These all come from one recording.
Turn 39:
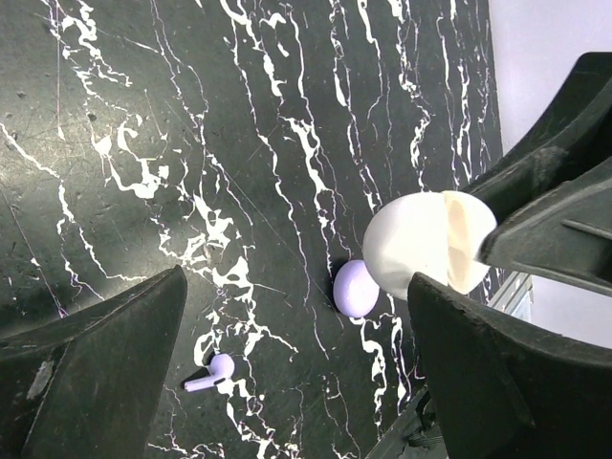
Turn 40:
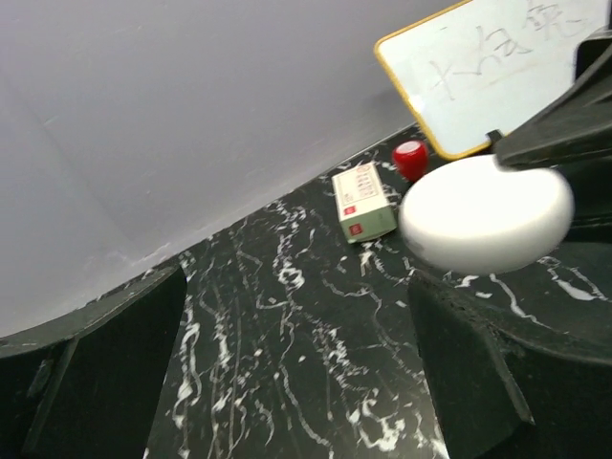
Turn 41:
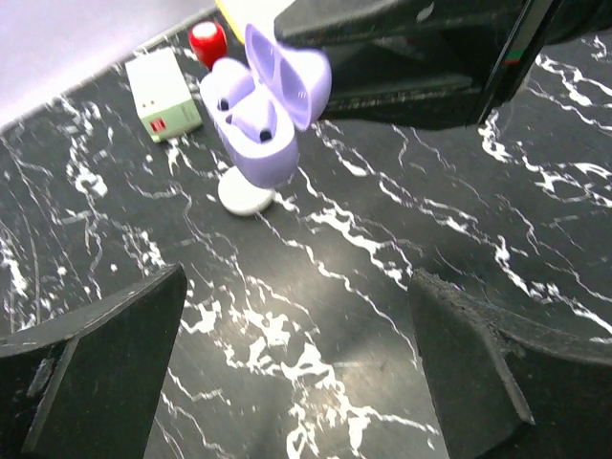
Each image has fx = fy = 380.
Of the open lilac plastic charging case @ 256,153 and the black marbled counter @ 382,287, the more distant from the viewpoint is the black marbled counter.
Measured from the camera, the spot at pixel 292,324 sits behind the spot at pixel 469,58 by 12.6 cm.
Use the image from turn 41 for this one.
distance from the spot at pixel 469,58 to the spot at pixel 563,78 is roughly 31.0 cm
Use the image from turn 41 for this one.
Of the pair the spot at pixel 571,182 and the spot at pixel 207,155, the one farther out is the spot at pixel 207,155.
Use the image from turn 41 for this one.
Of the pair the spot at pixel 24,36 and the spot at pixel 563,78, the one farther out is the spot at pixel 24,36.
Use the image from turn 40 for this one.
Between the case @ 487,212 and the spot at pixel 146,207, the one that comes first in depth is the case @ 487,212.
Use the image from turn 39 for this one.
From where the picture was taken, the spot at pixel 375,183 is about 35.3 cm away.
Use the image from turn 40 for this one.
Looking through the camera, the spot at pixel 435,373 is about 11.8 cm away.
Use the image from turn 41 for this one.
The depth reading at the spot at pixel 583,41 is 39.2 cm.
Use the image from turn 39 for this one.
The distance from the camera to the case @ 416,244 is 13.6 cm.
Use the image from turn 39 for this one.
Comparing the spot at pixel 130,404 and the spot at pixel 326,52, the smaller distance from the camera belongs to the spot at pixel 130,404.
